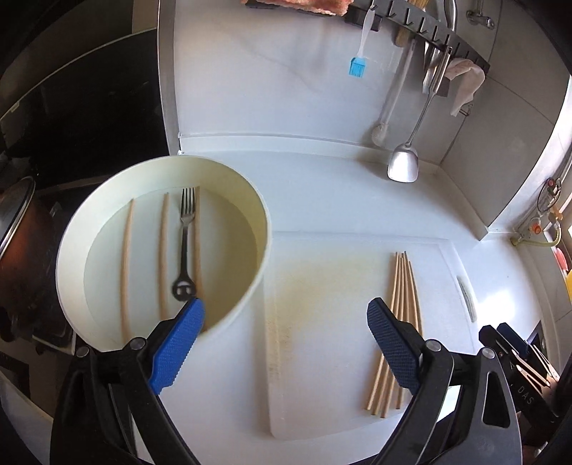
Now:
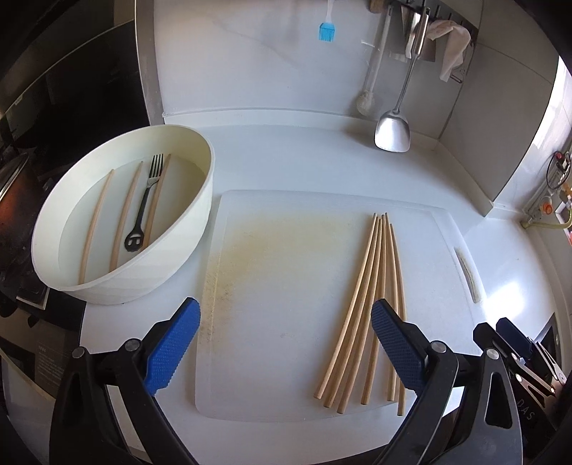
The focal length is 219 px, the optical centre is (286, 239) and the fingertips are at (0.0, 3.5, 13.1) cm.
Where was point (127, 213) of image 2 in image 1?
[165, 255]
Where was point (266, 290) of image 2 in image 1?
[320, 330]
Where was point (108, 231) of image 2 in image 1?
[147, 276]
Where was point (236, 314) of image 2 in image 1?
[297, 354]
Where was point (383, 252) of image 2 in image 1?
[406, 288]
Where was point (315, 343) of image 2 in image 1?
[362, 369]
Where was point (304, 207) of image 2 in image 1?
[339, 250]
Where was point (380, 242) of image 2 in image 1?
[403, 279]
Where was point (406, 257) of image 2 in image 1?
[421, 289]
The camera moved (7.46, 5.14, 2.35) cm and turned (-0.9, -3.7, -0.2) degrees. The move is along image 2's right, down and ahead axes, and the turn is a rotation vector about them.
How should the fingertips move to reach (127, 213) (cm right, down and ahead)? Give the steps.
Same point in image 1: (165, 255)
Lens distortion: too large to triangulate
Estimated depth: about 23.3 cm
Right of the camera: about -21.1 cm
Down from the camera: about -3.4 cm
Offset = (right, down, depth) - fingertips = (-21.1, -3.4, 23.3) - (0.0, 3.5, 13.1) = (-21.1, -6.9, 10.2) cm
Would the fingertips close on that exact spot? no
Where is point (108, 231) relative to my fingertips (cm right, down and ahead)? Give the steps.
Same point in image 1: (147, 276)
Lens distortion: too large to triangulate
Estimated depth: about 21.5 cm
Right of the camera: about -23.1 cm
Down from the camera: about -0.9 cm
Offset = (right, down, depth) - fingertips = (-23.1, -0.9, 21.5) - (0.0, 3.5, 13.1) = (-23.1, -4.4, 8.4) cm
Would the fingertips close on that exact spot? no
